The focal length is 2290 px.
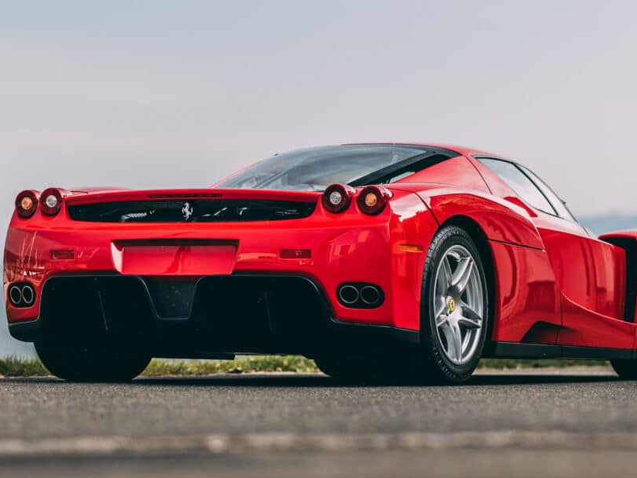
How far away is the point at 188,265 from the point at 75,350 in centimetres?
186

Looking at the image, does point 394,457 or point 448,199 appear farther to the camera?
point 448,199

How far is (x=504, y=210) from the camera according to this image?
39.8 ft

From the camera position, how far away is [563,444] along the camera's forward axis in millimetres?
6501

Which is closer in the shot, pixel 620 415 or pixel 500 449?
pixel 500 449

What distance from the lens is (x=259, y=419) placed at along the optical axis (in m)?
7.81

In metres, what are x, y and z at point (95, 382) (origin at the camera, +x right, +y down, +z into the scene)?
(-1.21, 0.78, 12.47)

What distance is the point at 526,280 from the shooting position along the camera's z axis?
40.3 feet

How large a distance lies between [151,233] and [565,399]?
89.1 inches

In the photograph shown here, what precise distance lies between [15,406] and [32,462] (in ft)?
9.38

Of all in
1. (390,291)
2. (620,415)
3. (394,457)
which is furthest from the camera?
(390,291)

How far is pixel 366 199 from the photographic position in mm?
10643

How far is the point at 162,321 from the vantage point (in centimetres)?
1085

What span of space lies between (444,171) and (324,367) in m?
2.21

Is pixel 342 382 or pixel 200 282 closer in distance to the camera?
pixel 200 282

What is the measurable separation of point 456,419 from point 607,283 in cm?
639

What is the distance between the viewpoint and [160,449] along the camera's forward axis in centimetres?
648

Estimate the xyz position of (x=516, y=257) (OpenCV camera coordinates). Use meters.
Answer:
(1.05, 0.10, 12.15)

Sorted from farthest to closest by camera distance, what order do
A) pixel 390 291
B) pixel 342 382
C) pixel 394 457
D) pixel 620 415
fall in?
pixel 342 382 > pixel 390 291 > pixel 620 415 > pixel 394 457

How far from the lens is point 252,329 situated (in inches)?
426

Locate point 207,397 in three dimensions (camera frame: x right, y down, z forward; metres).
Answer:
(-0.47, 0.67, 9.76)

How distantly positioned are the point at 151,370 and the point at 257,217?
17.6ft

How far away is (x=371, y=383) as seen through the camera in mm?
12031
